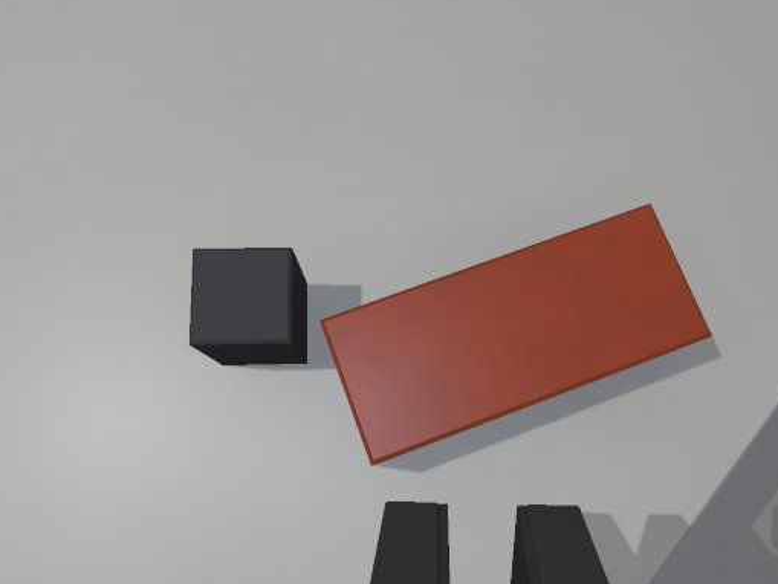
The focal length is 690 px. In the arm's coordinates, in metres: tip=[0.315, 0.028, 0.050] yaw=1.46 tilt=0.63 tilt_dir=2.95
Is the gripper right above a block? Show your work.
Block: at (511, 332)
Where the gripper would land, going straight down: (431, 504)
Gap right in the image ≈ 0.023 m
Gap up in the image ≈ 0.058 m
Image right, in the arm's axes = (cos(yaw), sin(yaw)) = (cos(1.46), sin(1.46)) = (0.111, 0.994)
Image up, in the arm's axes = (-sin(yaw), cos(yaw)) = (-0.994, 0.111)
Move = gap right * image right + gap up * image up = 0.023 * (0.111, 0.994) + 0.058 * (-0.994, 0.111) = (-0.055, 0.029) m
Target = tip + move = (0.315, 0.028) + (-0.055, 0.029) = (0.260, 0.057) m
Distance to move = sqrt((-0.055)^2 + 0.029^2) = 0.062 m
Lined up (within 0.02 m)? 0.062 >= 0.02, so no
